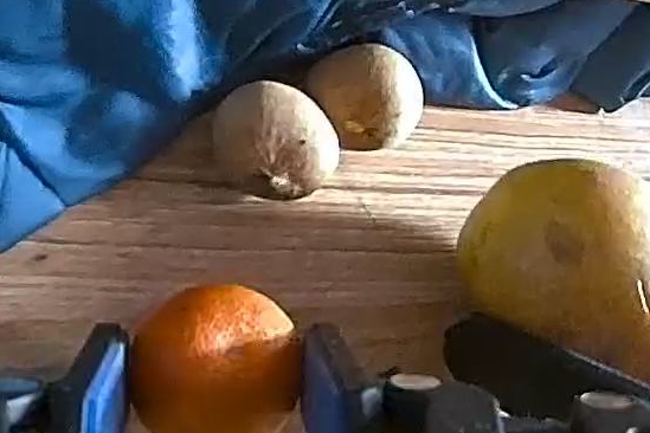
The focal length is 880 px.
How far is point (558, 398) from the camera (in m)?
0.167
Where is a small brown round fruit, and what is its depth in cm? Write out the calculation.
Position in the image: (275, 144)
Edges: (212, 140), (338, 140)
Apparent size = 338 - 212 = 126 px
Real size ~ 2.8 cm
Depth = focal length * real size / apparent size = 880 * 2.8 / 126 = 19.6 cm
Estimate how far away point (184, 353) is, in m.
0.141
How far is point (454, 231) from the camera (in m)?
0.221
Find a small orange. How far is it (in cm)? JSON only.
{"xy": [216, 369], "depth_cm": 14.0}
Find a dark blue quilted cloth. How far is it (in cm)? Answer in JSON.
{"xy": [31, 59], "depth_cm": 18.2}
